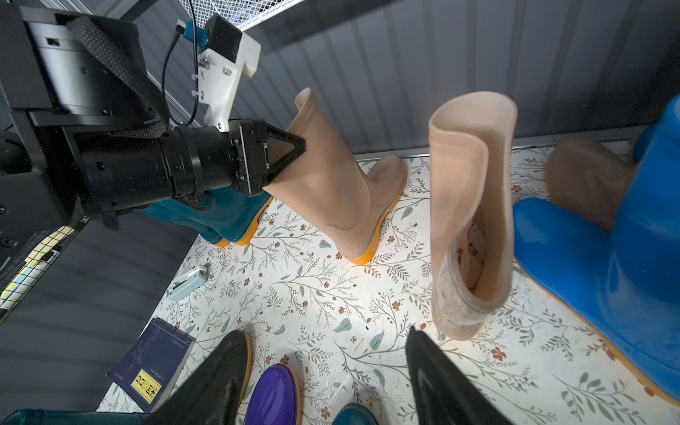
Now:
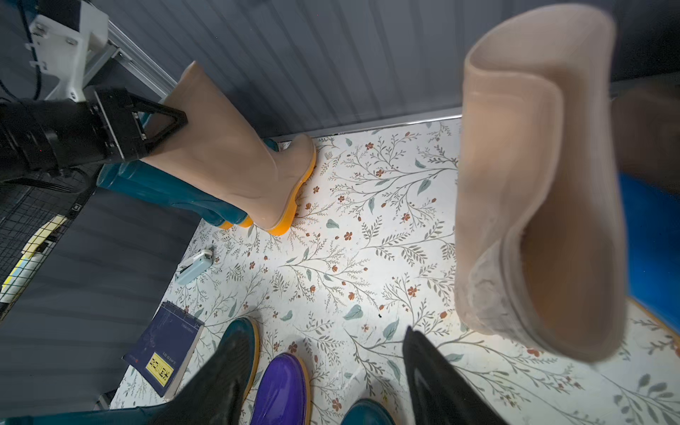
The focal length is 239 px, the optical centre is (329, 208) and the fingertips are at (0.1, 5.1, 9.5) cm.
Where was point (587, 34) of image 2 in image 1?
[504, 110]
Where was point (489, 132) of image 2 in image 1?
[447, 171]
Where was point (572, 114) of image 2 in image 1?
[494, 162]
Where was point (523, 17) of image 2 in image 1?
[466, 96]
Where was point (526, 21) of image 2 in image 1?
[467, 99]
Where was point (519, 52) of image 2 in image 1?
[463, 119]
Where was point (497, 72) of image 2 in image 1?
[449, 131]
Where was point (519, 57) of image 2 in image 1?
[463, 122]
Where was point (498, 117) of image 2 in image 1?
[453, 161]
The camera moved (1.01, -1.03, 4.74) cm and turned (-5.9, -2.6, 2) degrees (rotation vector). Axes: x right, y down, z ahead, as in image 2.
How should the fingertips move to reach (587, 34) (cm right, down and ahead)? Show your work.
In image 1: (504, 110)
Lens distortion: small
Corrected for the turn = (504, 110) rotated by (5.9, 2.6, -2) degrees = (527, 69)
Disparity in x = 527 - 587 = -60 px
Pixels from centre = 527 - 329 = 198 px
Depth = (focal length * move right - pixels from centre * move ahead) / disparity = (239 * 1.01 - 198 * 4.74) / (-60) = (241.39 - 938.52) / (-60) = -697.13 / (-60) = 11.6 cm
Right of the camera ~ 12.6 cm
Down from the camera ~ -7.9 cm
From the fingertips = (right, down, depth) - fingertips = (12.6, -7.9, 11.6) - (0.1, 5.1, 9.5) = (12.5, -13.0, 2.1) cm
Between the fingers? no
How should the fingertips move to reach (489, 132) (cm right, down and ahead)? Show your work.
In image 1: (447, 171)
Lens distortion: small
Corrected for the turn = (447, 171) rotated by (5.9, 2.6, -2) degrees = (462, 140)
Disparity in x = 462 - 489 = -27 px
Pixels from centre = 462 - 329 = 133 px
Depth = (focal length * move right - pixels from centre * move ahead) / disparity = (239 * 1.01 - 133 * 4.74) / (-27) = (241.39 - 630.42) / (-27) = -389.03 / (-27) = 14.4 cm
Right of the camera ~ 9.7 cm
Down from the camera ~ -4.3 cm
From the fingertips = (right, down, depth) - fingertips = (9.7, -4.3, 14.4) - (0.1, 5.1, 9.5) = (9.6, -9.4, 4.9) cm
Between the fingers? no
